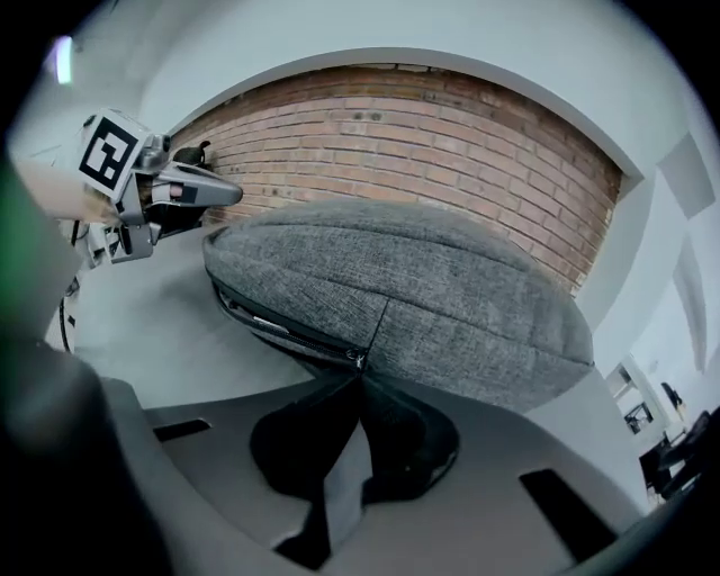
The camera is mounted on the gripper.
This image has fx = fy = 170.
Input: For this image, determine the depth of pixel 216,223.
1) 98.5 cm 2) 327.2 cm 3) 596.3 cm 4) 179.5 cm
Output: 1
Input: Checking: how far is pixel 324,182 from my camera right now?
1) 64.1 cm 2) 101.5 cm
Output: 1
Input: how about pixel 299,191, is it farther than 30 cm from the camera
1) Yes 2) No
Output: 1
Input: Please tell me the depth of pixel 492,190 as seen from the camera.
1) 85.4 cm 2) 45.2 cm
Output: 2
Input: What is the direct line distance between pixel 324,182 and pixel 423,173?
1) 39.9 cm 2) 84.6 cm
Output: 1
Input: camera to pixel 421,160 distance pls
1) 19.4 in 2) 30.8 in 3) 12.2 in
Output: 1
